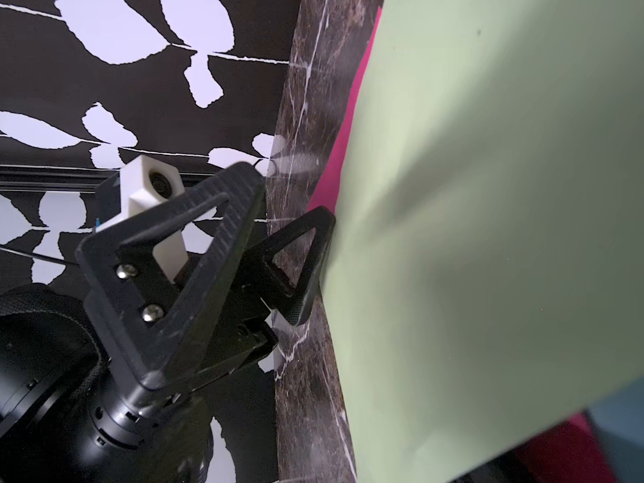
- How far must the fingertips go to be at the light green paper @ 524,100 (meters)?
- 0.094 meters
